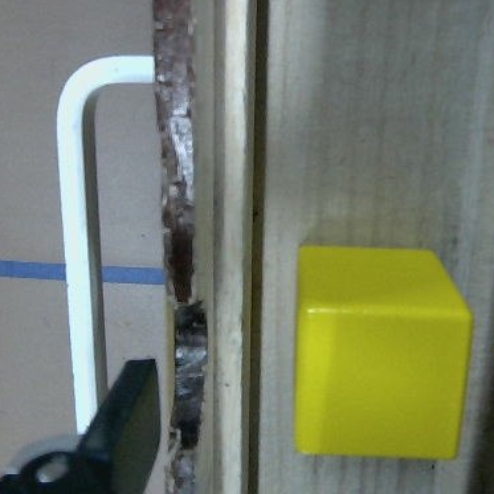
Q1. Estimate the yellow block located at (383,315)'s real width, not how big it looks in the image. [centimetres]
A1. 4.8 centimetres

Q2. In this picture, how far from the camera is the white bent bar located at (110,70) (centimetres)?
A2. 16.5 centimetres

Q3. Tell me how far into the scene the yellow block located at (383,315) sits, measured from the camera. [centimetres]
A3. 17.1 centimetres

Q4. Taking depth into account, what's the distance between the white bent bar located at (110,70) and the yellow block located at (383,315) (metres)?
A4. 0.099 metres

